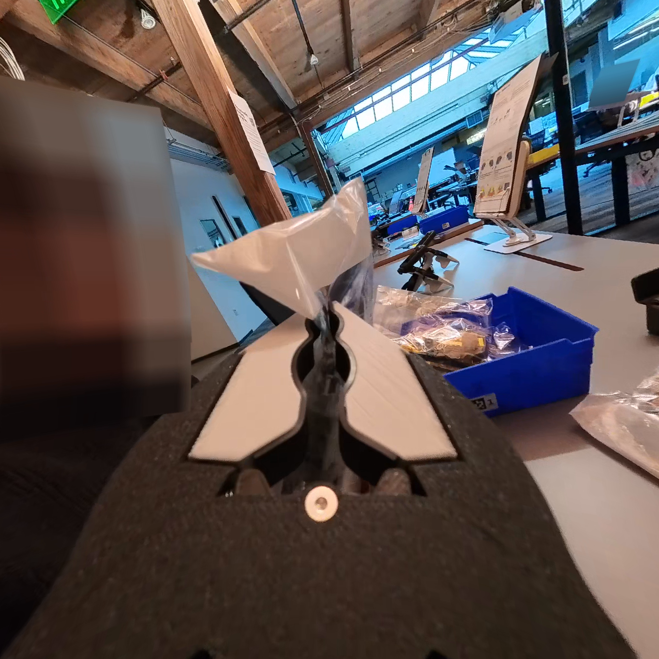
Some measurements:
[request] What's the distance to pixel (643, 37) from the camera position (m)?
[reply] 4.101 meters
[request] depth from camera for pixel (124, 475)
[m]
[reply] 0.061 meters
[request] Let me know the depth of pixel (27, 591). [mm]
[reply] 211 millimeters
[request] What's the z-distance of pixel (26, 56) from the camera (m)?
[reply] 2.394 meters
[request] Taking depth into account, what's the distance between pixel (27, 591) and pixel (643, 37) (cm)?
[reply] 771.2 centimeters
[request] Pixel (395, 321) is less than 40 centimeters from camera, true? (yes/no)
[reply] no
